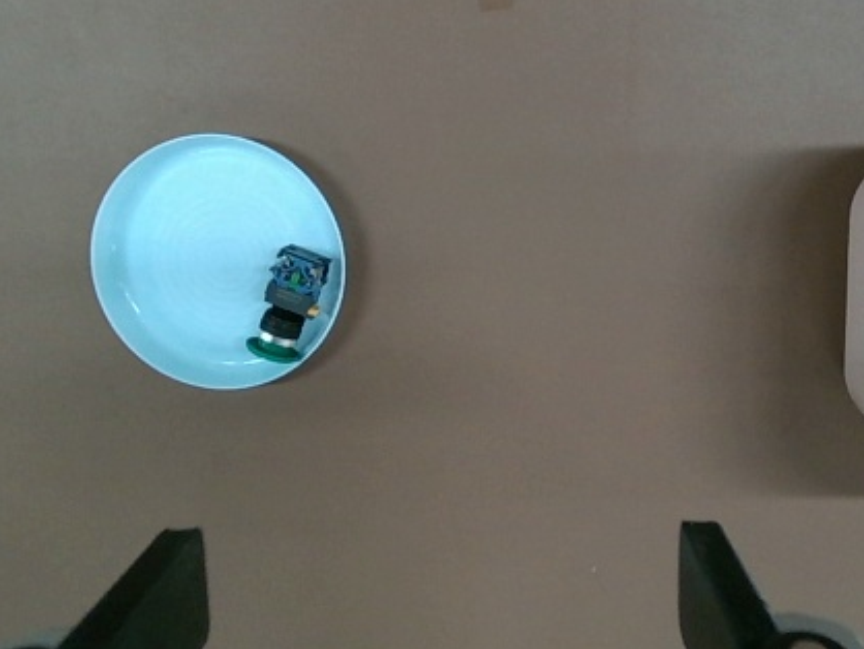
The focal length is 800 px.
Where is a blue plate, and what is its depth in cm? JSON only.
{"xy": [195, 218], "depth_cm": 58.1}
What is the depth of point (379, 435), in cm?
60.1
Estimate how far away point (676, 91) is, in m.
0.553
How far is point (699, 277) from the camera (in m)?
0.571
